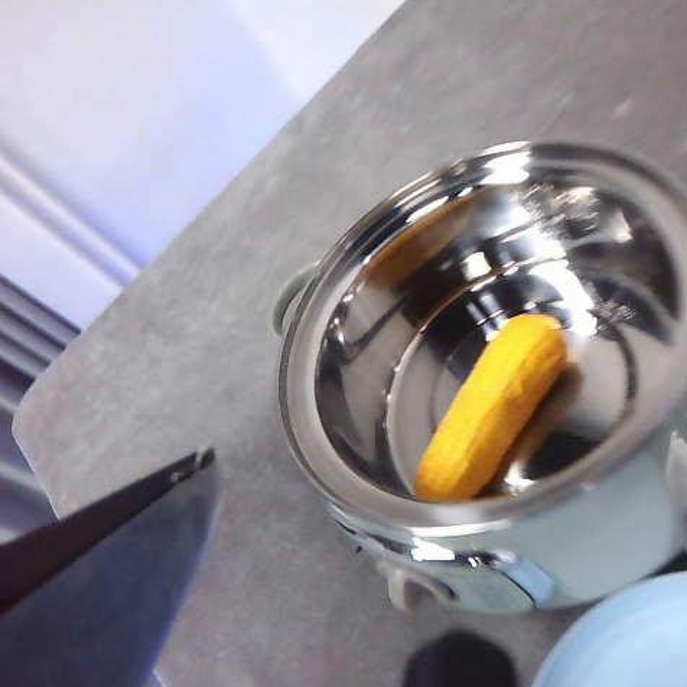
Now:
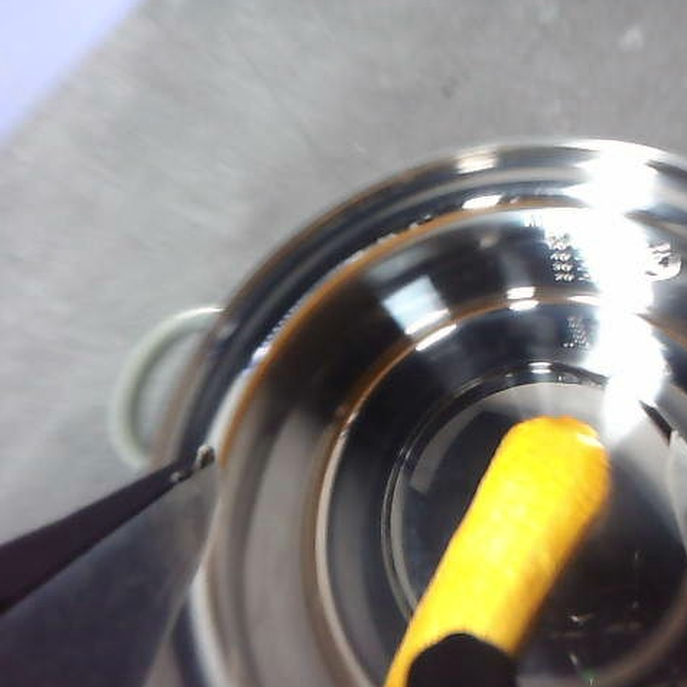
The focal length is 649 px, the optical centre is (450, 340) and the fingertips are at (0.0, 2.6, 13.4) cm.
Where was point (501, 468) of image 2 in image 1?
[494, 342]
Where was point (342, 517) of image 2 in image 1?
[412, 388]
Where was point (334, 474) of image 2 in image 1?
[409, 357]
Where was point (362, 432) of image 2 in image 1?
[429, 339]
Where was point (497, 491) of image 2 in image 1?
[491, 354]
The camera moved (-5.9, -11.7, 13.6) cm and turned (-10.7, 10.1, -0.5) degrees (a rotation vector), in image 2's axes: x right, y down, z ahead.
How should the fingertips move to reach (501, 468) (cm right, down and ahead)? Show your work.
Same point in image 1: (494, 342)
Lens distortion: small
Without the rotation = (494, 342) rotated by (10.7, -10.1, 0.5) degrees = (379, 219)
Shift in y = 219 − 468 = -249 px
Pixels from centre = 219 − 340 = -121 px
Depth = (focal length × move down − pixels from centre × move ahead) ÷ shift = (649 × (-11.7) − (-121) × 13.6) ÷ (-249) = (-7593.3 − (-1645.6)) ÷ (-249) = -5947.7 ÷ (-249) = 23.9 cm
Right of the camera = (x − centre x) × depth ÷ focal length = (501 − 450) × 23.9 ÷ 649 = 1.9 cm
Down from the camera = (y − centre y) × depth ÷ focal length = (468 − 340) × 23.9 ÷ 649 = 4.7 cm
From the fingertips = (right, down, depth) − fingertips = (1.9, 4.7, 23.9) − (0.0, 2.6, 13.4) = (1.9, 2.1, 10.5) cm
If I closed now, would that point be between the fingertips? no
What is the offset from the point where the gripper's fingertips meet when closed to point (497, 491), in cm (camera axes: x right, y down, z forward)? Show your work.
Same point in image 1: (491, 354)
Lens distortion: small
Without the rotation = (491, 354) rotated by (10.7, -10.1, 0.5) degrees = (376, 231)
Shift in y = 231 − 491 = -260 px
Pixels from centre = 231 − 340 = -109 px
Depth = (focal length × move down − pixels from centre × move ahead) ÷ shift = (649 × (-11.7) − (-109) × 13.6) ÷ (-260) = (-7593.3 − (-1482.4)) ÷ (-260) = -6110.9 ÷ (-260) = 23.5 cm
Right of the camera = (x − centre x) × depth ÷ focal length = (497 − 450) × 23.5 ÷ 649 = 1.7 cm
Down from the camera = (y − centre y) × depth ÷ focal length = (491 − 340) × 23.5 ÷ 649 = 5.5 cm
From the fingertips = (right, down, depth) − fingertips = (1.7, 5.5, 23.5) − (0.0, 2.6, 13.4) = (1.7, 2.9, 10.1) cm
If I closed now, would that point be between the fingertips? no
